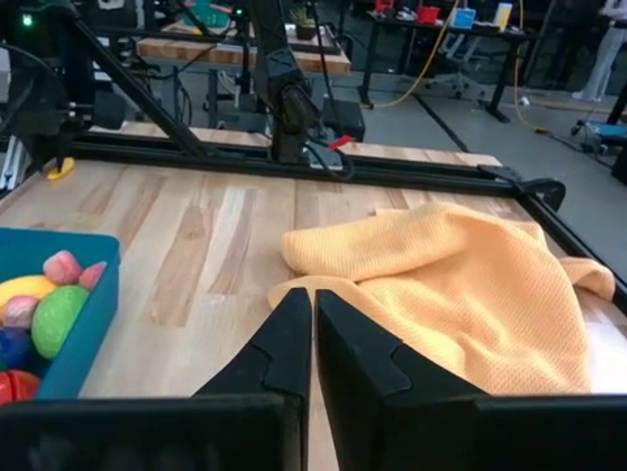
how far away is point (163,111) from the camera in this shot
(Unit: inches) 23.8 inches.
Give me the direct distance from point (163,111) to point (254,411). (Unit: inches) 25.1 inches.
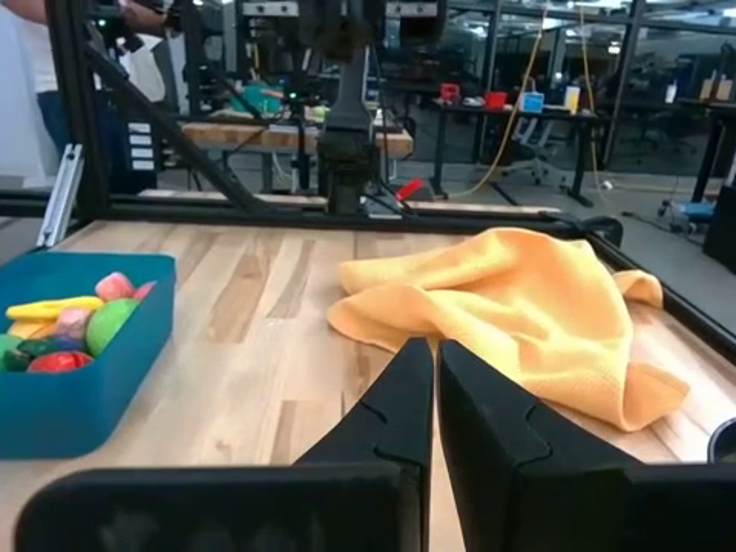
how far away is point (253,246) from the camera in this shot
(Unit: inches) 26.4 inches.
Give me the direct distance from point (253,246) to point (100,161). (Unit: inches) 9.9 inches.
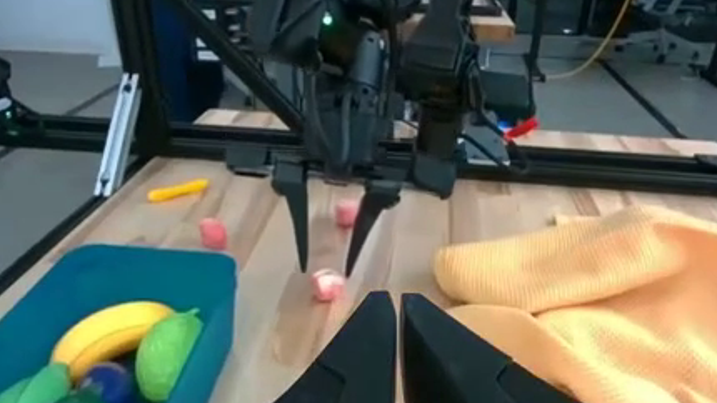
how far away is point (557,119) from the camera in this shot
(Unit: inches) 126.4 inches.
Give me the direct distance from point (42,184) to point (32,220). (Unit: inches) 13.7 inches.
